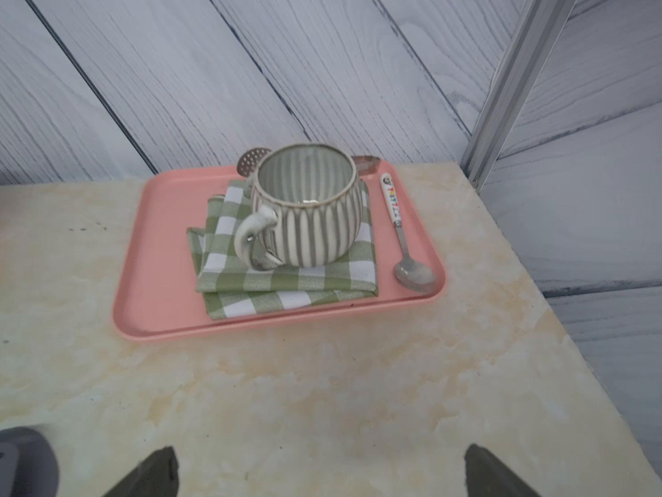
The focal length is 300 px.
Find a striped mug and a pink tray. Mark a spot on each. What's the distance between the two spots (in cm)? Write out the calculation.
Striped mug: pixel (302, 186), depth ≈ 27.2 cm
Pink tray: pixel (160, 310), depth ≈ 26.7 cm
Offset across the image ≈ 16.4 cm
Depth offset = 27.2 − 26.7 = 0.5 cm
Straight-line distance = √(offset across the image² + depth offset²) = √(16.4² + 0.5²) = 16.4 cm
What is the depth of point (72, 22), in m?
0.29
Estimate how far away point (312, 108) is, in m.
0.35
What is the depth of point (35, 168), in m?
0.39
